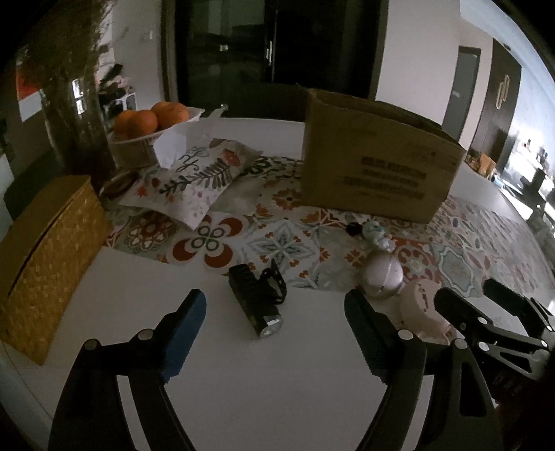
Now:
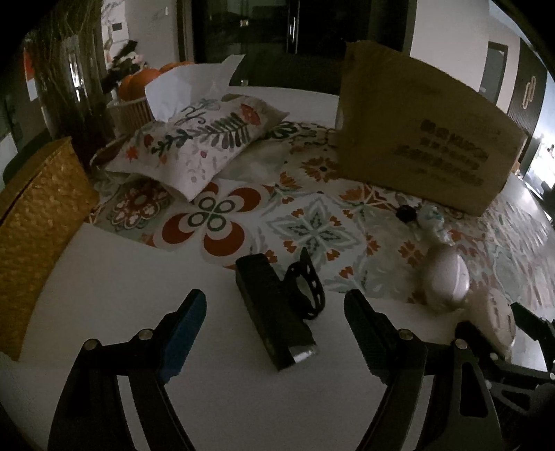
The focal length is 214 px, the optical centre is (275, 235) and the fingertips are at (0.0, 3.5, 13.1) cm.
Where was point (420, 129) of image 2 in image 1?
[361, 164]
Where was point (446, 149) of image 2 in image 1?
[385, 175]
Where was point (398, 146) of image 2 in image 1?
[344, 178]
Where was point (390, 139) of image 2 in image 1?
[337, 174]
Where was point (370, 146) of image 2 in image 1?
[322, 181]
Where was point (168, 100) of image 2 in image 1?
[169, 151]
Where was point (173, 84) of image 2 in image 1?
[173, 138]
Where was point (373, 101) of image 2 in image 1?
[320, 148]
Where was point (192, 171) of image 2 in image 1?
[193, 208]
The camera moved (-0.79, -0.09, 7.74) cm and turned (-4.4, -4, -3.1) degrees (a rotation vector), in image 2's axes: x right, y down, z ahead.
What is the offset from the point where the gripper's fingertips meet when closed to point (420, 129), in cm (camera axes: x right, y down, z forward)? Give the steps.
In image 1: (361, 164)
Lens distortion: too large to triangulate
Depth ≈ 14.9 cm
Right of the camera ≈ 13.7 cm
Down from the camera ≈ -10.0 cm
Offset = (right, down, depth) − fingertips = (13.7, -10.0, 14.9) − (0.0, 3.5, 13.1) = (13.7, -13.5, 1.8) cm
Is that point where the fingertips would close? no
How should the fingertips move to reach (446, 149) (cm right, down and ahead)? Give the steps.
In image 1: (385, 175)
Lens distortion: too large to triangulate
Depth ≈ 15.2 cm
Right of the camera ≈ 17.5 cm
Down from the camera ≈ -8.9 cm
Offset = (right, down, depth) − fingertips = (17.5, -8.9, 15.2) − (0.0, 3.5, 13.1) = (17.5, -12.4, 2.1) cm
Is that point where the fingertips would close? no
